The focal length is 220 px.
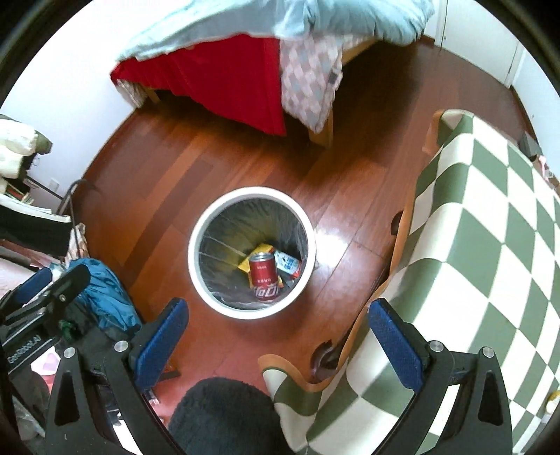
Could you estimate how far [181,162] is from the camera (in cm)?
88.0

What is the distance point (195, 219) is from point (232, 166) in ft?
0.829

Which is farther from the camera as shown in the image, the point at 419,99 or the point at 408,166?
the point at 419,99

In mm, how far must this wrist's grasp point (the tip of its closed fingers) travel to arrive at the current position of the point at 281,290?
412

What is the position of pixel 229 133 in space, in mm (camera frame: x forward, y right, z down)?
(877, -224, -468)

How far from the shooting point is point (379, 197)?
64.6 cm

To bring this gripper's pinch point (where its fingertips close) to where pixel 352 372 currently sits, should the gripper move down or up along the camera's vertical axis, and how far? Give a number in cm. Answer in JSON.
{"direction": "down", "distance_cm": 10.1}

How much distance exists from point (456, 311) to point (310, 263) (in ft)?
0.784

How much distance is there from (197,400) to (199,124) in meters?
1.134

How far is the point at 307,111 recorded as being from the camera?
515mm

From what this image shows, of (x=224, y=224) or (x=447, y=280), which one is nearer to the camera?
(x=447, y=280)

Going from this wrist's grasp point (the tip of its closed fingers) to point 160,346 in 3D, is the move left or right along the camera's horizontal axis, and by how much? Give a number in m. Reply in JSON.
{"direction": "left", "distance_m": 0.049}

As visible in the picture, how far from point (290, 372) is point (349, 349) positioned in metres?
0.108

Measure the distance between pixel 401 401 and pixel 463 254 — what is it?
0.158m

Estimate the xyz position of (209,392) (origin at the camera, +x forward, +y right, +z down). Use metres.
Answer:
(0.201, -0.084, 0.186)

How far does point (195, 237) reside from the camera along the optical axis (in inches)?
16.29

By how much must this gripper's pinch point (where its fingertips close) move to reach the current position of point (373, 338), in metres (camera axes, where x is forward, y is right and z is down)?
(0.059, 0.096, 0.067)

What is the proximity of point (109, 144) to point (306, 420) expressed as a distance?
184.8 cm

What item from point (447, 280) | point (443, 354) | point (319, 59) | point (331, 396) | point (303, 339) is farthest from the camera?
point (303, 339)

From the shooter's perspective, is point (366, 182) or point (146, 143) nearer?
point (366, 182)

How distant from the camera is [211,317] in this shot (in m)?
0.628

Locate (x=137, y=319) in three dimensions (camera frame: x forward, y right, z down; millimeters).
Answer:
(583, -484, 279)

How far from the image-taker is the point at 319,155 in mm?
742

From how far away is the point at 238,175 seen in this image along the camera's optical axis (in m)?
0.783

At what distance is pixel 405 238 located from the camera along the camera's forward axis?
32.2 centimetres

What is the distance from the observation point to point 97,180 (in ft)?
3.435

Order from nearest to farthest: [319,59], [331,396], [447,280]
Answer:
[447,280] < [331,396] < [319,59]
